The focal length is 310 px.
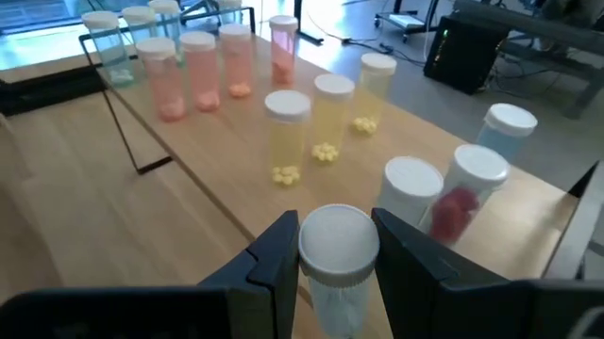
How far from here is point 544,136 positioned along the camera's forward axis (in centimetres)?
210.1

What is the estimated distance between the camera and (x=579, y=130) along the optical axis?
218.2 centimetres

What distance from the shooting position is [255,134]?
0.827 ft

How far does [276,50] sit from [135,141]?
28.9 centimetres

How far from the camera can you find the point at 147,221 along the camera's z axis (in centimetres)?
35.3

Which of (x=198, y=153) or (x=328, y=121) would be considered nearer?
(x=328, y=121)

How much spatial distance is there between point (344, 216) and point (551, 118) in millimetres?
2886

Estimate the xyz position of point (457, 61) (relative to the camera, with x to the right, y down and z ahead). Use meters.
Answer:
(1.202, -0.870, 2.439)

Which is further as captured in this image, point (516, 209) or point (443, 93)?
point (443, 93)

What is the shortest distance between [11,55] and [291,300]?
329.1cm

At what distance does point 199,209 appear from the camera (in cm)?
37.3

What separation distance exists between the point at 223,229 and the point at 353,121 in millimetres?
197

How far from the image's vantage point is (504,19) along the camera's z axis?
7.503 feet

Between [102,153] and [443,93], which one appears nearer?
[102,153]

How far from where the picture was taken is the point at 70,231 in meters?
0.336

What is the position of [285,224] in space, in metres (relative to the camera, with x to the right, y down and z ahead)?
(-0.007, 0.016, 0.091)

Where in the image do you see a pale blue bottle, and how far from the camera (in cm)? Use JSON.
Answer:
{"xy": [337, 250], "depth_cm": 9.0}

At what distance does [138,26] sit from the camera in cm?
27.2
